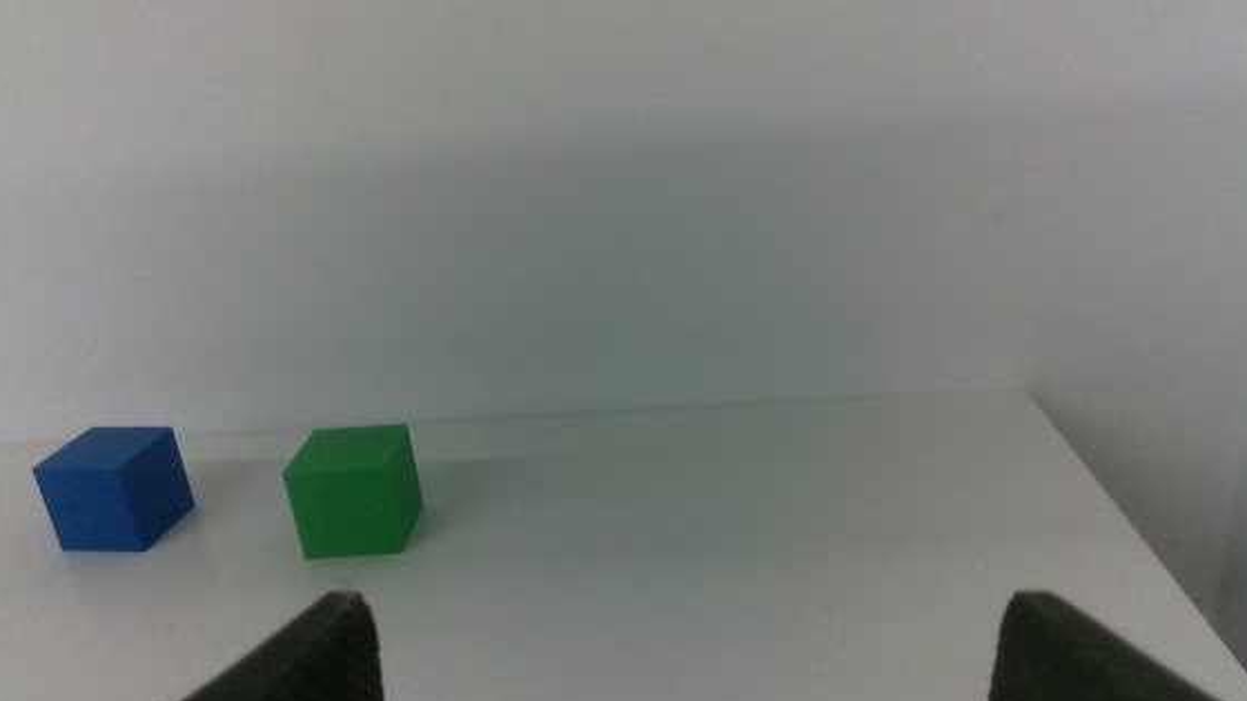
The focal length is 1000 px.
Q: Would the green cube near (352, 479) make it through a 100 millimeters-wide passage? (yes/no)
A: yes
